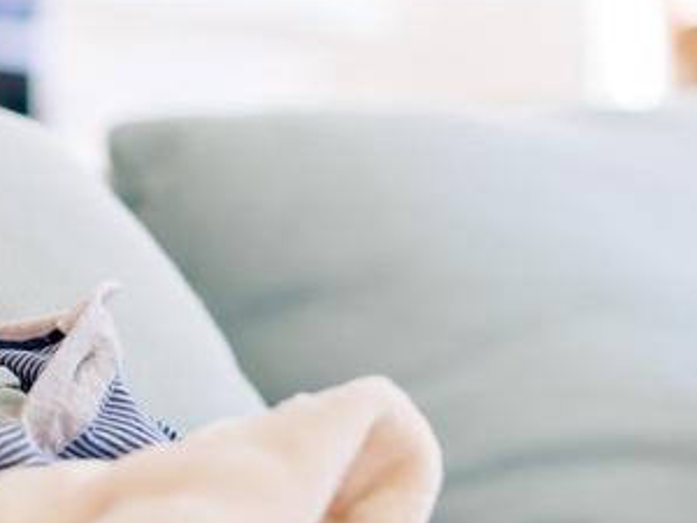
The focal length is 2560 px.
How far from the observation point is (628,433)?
1606mm

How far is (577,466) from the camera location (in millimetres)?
1590

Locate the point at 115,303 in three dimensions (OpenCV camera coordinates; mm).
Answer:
(-120, 21, 1334)

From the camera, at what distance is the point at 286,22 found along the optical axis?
19.8ft

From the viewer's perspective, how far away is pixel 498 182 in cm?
171

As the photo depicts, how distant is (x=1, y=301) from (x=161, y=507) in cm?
44

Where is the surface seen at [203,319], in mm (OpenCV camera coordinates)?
(-81, 32, 1433)

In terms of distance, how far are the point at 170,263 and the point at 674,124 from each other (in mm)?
523

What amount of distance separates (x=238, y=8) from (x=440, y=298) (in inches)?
167

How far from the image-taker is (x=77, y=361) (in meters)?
1.15

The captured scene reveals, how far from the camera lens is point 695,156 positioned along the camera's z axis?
1.88 meters

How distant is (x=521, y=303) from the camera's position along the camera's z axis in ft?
5.40

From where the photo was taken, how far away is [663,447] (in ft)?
5.28

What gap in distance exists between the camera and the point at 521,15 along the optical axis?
652 cm

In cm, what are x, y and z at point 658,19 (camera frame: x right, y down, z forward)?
(82, -63, 667)
